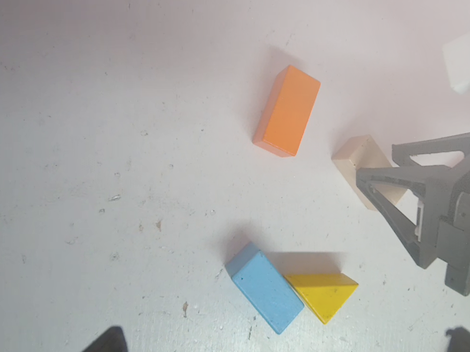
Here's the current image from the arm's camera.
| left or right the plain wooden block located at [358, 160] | Right |
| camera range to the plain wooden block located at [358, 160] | 264 mm |
